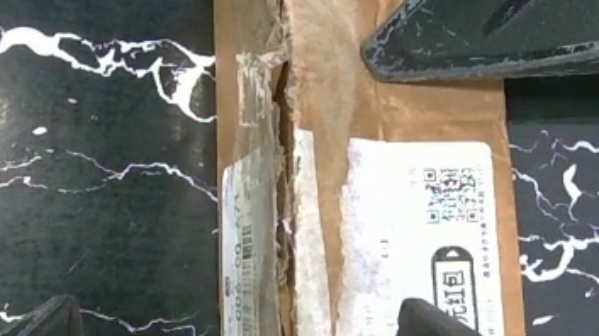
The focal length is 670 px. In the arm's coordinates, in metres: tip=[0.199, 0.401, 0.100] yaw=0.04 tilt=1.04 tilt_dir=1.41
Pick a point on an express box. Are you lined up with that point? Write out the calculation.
Express box: pixel (332, 91)
Spot straight below the gripper: (160, 314)
Offset right in the picture ≈ 0.033 m
Offset up in the picture ≈ 0.060 m
Picture right, in the arm's axes = (cos(yaw), sin(yaw)) = (cos(0.04), sin(0.04)) = (0.999, 0.040)
Picture up, in the arm's axes = (-sin(yaw), cos(yaw)) = (-0.040, 0.999)
Move = offset right · picture right + offset up · picture up = 0.033 · (0.999, 0.040) + 0.060 · (-0.040, 0.999) = (0.031, 0.061) m
Goal = tip + move = (0.199, 0.401) + (0.031, 0.061) = (0.230, 0.462) m
Distance to move = √(0.031² + 0.061²) = 0.068 m
Lined up (within 0.02 m)? 0.068 ≥ 0.02, so no
